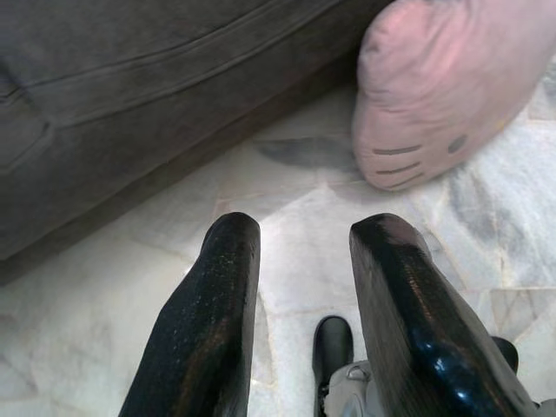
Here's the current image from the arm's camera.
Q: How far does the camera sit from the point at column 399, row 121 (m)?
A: It's about 0.484 m away.
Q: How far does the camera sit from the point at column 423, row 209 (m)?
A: It's about 0.677 m away.
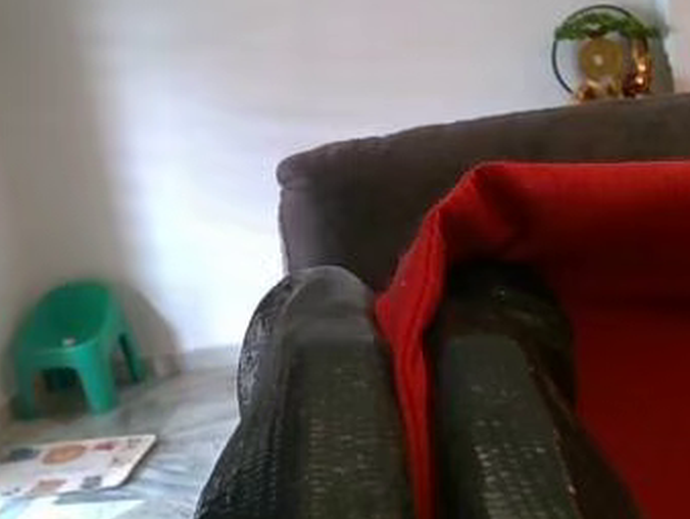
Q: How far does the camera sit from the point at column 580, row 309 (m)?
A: It's about 0.089 m away.
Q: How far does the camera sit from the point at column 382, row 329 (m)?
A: It's about 0.073 m away.
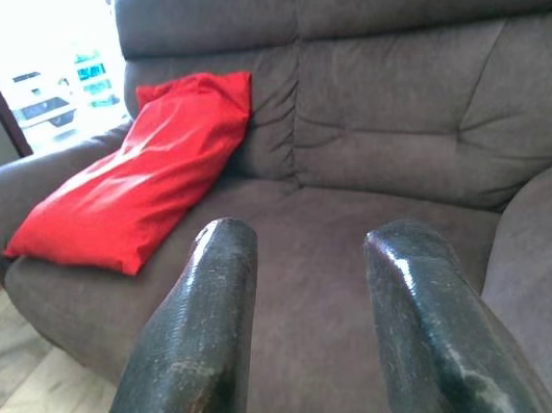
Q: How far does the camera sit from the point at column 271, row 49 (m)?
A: It's about 0.992 m away.
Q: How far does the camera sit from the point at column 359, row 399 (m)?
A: It's about 0.476 m away.
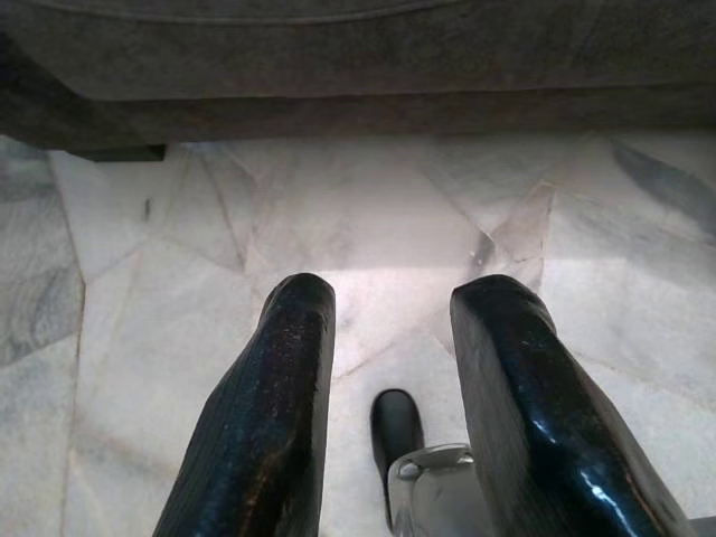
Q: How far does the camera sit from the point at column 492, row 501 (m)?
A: It's about 0.077 m away.
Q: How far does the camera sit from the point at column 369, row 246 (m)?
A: It's about 0.710 m away.
